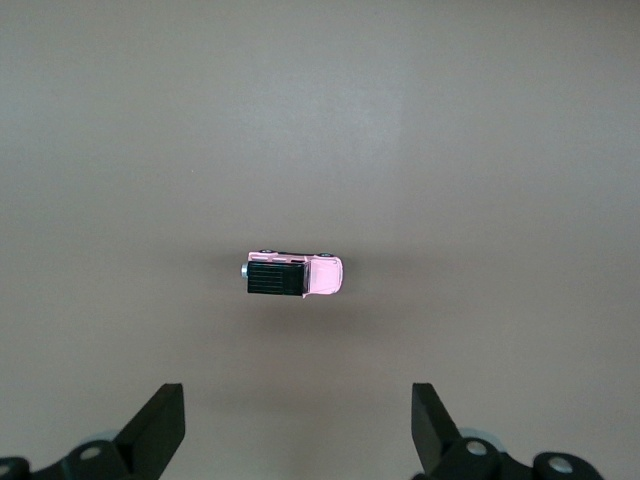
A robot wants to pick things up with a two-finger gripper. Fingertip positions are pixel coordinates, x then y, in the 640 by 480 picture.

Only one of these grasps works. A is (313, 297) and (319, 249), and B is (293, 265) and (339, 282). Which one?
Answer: A

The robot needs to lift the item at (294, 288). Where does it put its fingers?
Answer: [[292, 296], [294, 247]]

